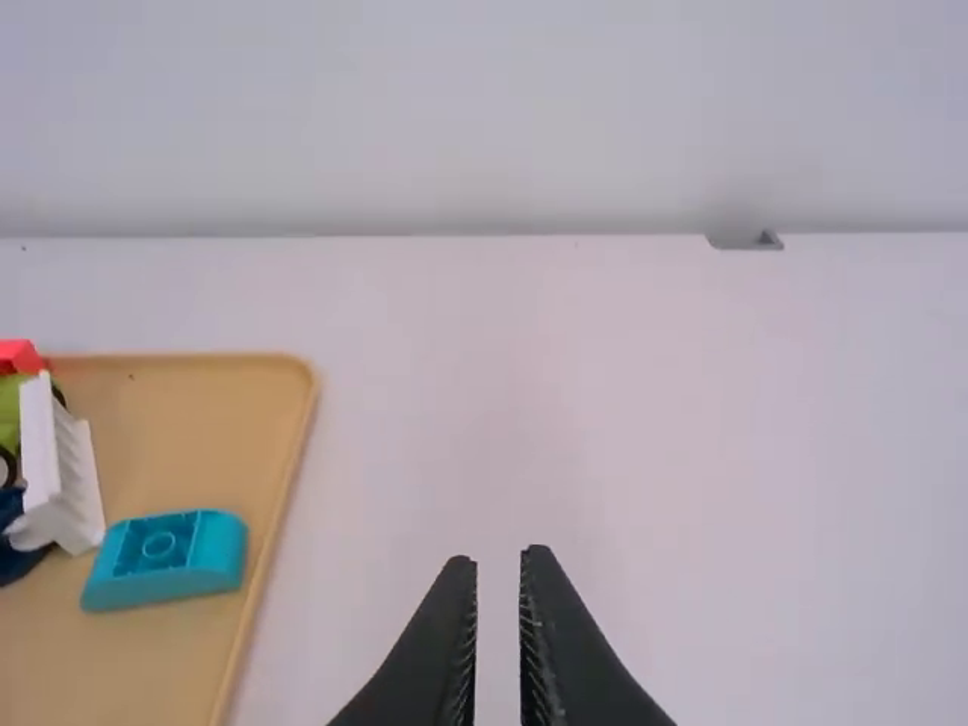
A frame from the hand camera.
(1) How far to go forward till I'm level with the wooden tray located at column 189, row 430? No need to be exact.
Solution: 0.22 metres
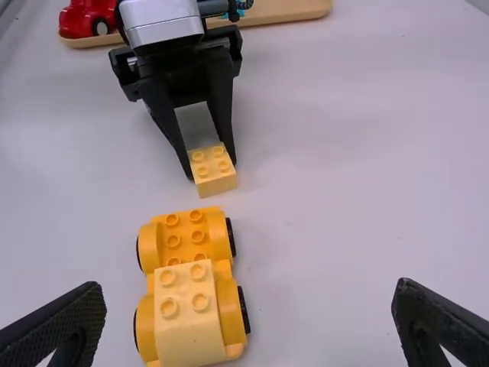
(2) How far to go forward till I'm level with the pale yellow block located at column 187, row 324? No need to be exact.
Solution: 0.03 metres
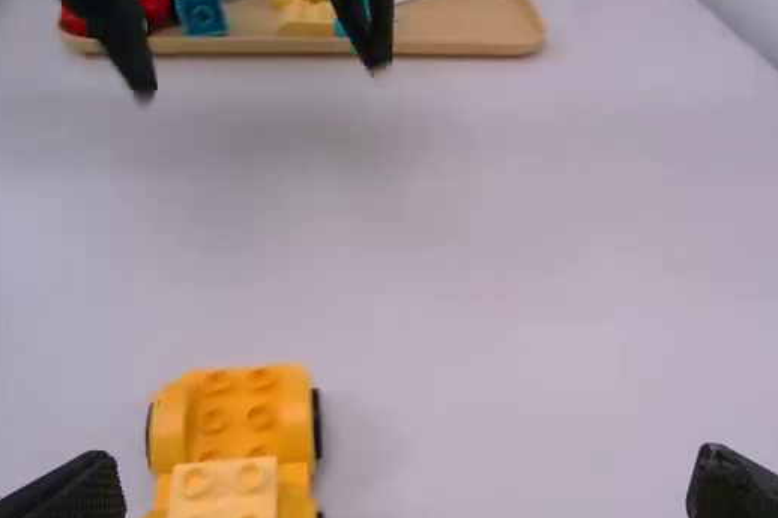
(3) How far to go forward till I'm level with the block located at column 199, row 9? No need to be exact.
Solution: 0.40 metres
